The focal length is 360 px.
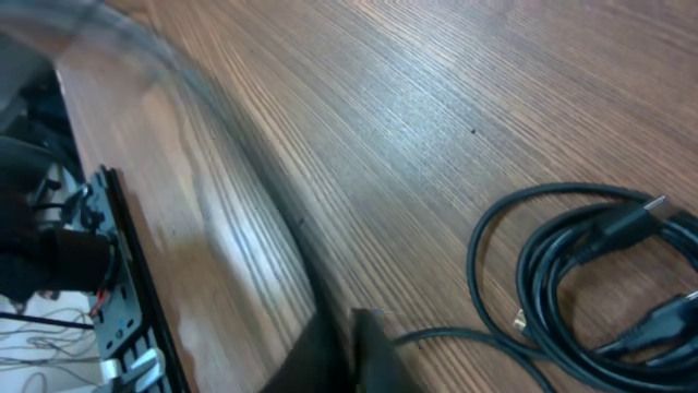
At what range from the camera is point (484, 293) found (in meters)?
0.232

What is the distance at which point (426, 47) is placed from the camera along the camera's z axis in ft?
0.995

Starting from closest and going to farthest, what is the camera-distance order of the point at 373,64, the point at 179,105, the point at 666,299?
the point at 666,299
the point at 373,64
the point at 179,105

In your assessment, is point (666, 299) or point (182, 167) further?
point (182, 167)

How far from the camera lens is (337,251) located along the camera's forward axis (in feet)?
0.951

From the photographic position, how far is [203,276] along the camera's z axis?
0.351m

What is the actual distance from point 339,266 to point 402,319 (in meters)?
0.064

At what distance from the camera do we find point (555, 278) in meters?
0.194

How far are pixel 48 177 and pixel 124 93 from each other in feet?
6.999

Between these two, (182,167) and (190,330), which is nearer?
(190,330)

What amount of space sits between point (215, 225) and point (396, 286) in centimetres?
20.3

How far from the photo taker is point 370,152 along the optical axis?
301 millimetres

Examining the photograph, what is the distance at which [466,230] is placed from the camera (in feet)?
0.814

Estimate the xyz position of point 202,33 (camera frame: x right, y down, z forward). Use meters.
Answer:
(-0.191, -0.217, 0.470)

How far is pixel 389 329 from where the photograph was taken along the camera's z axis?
0.254m

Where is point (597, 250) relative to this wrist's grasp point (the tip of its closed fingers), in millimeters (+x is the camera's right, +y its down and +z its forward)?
(134, -6, 92)

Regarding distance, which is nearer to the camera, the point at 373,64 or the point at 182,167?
the point at 373,64

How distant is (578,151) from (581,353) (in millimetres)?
124

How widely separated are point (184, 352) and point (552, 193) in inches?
13.52

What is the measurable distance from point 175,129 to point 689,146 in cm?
47.9

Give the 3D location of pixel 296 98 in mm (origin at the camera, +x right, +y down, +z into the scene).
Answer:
(-50, -98, 358)

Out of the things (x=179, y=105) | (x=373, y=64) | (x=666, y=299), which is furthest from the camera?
(x=179, y=105)

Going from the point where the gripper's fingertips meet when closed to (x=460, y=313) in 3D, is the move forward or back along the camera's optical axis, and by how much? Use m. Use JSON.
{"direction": "forward", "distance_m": 0.141}

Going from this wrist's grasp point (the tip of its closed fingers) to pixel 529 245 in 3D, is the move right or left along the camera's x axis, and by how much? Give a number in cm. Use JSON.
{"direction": "right", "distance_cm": 10.7}

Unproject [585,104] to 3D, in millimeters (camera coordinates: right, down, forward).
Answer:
(160, -61, 235)

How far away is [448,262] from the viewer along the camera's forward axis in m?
0.248

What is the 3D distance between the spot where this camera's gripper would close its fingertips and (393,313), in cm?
17.3
